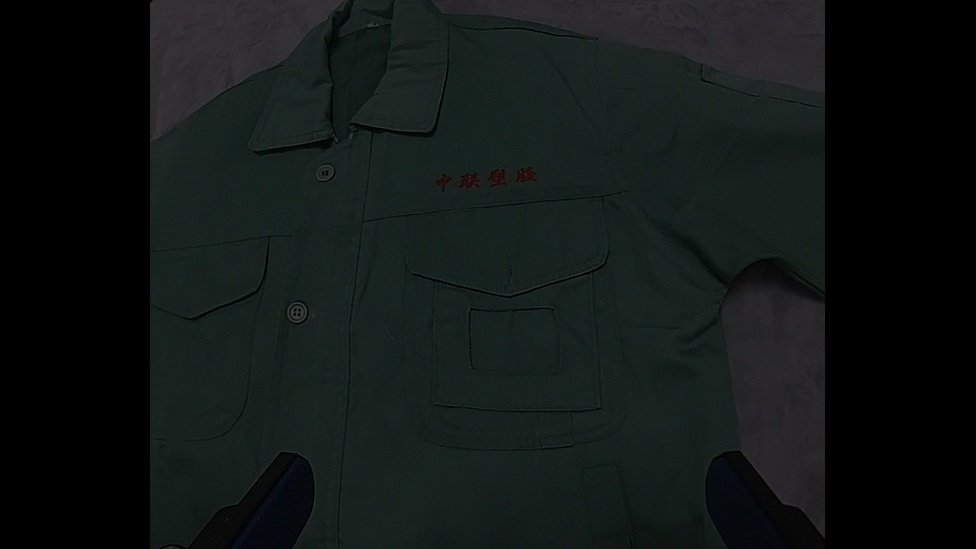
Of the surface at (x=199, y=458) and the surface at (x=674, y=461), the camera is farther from the surface at (x=199, y=458).
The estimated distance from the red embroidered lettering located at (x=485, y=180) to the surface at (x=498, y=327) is 10.5 centimeters.
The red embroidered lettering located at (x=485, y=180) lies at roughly 32.4 centimeters from the camera.
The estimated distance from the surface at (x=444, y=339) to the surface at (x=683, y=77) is 26.6 centimeters.
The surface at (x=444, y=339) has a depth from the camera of 28.8 centimeters.
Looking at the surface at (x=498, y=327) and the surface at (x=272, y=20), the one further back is the surface at (x=272, y=20).
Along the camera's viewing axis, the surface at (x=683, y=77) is 32.0 centimeters out.
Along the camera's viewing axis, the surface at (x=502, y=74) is 34.9 centimeters out.
